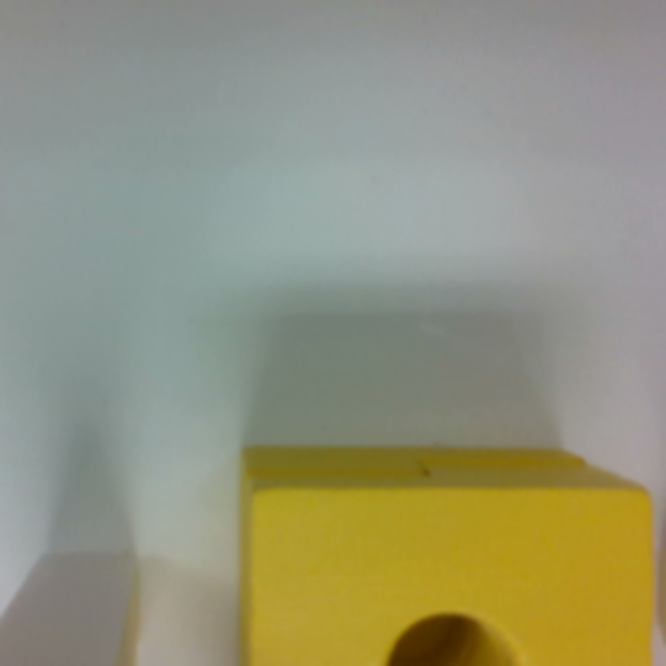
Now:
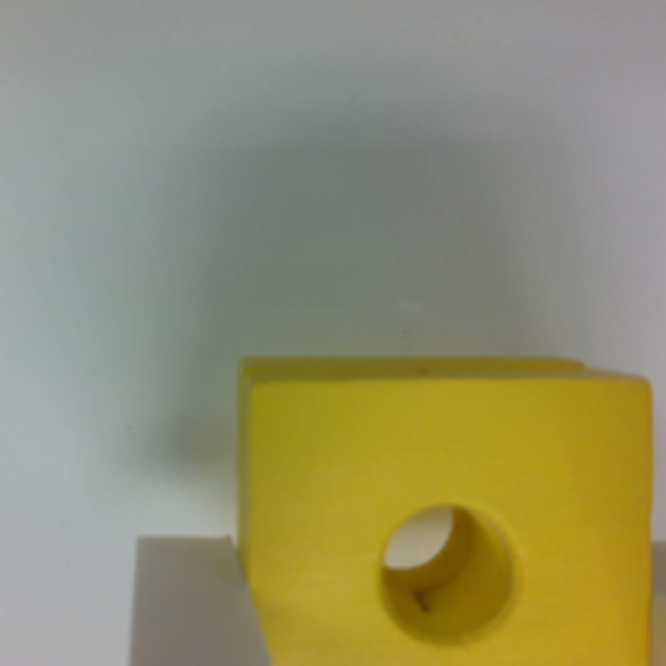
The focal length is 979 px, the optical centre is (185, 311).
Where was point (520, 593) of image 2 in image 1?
out of view
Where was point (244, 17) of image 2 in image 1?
[254, 101]
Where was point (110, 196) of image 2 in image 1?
[103, 298]
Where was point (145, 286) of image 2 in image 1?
[142, 398]
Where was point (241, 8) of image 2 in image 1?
[250, 91]
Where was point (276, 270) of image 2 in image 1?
[289, 381]
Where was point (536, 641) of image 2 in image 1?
out of view
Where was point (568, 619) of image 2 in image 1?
out of view
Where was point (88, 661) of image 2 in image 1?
out of view
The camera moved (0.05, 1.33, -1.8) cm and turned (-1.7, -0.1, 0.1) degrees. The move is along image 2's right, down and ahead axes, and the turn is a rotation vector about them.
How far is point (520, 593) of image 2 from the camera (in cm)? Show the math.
Match in image 1: out of view, so can't triangulate
Depth by eye ≈ 12.5 cm
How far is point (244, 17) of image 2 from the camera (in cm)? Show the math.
Match in image 1: (254, 101)
Lens distortion: small
Corrected for the turn = (254, 101) rotated by (1.7, 0.1, -0.1) degrees = (256, 70)
Disparity in y = 70 - 17 = 53 px
Pixels from centre = 70 - 311 = -241 px
Depth = (focal length * move down - pixels from centre * move ahead) / disparity = (979 * 1.33 - (-241) * (-1.8)) / 53 = (1302.07 - 433.8) / 53 = 868.27 / 53 = 16.4 cm
